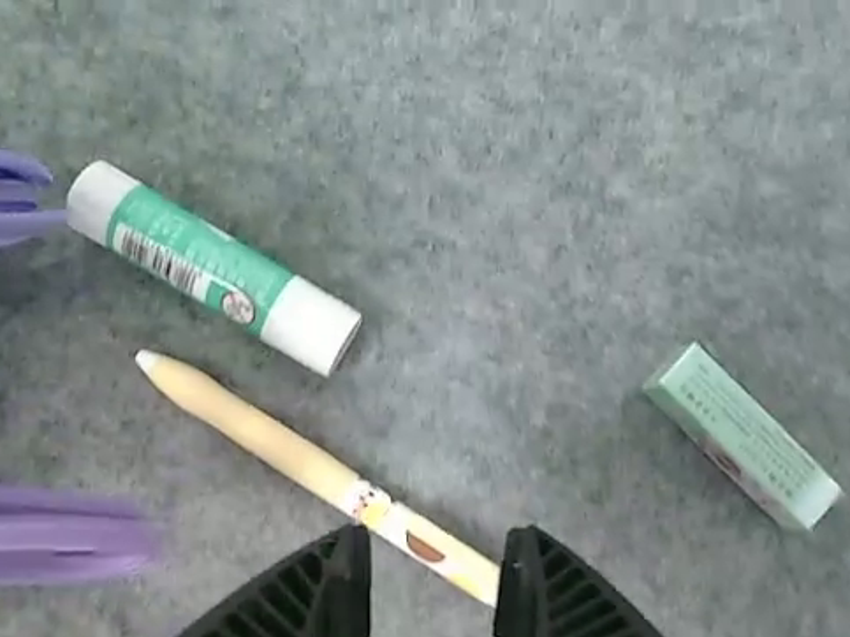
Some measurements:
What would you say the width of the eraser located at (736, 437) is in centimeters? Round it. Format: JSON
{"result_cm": 2}
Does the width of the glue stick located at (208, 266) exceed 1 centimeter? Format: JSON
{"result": true}
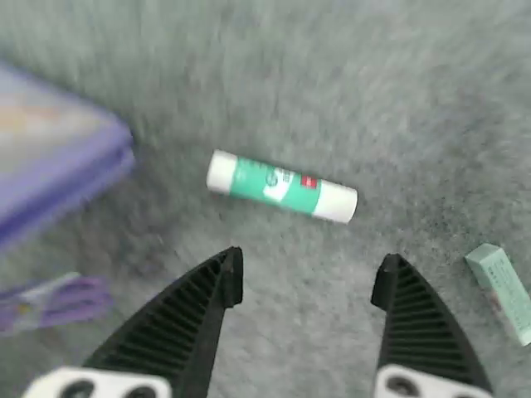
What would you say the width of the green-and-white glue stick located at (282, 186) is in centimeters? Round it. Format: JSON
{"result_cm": 2}
